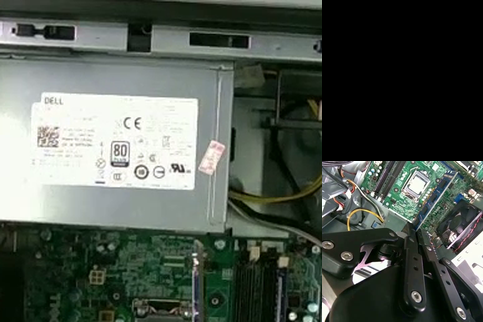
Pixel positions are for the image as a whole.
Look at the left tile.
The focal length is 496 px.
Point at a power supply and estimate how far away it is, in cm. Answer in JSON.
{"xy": [101, 149], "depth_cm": 23.1}
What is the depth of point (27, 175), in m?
0.232
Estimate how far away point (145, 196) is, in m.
0.232
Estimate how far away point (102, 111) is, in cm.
23.1
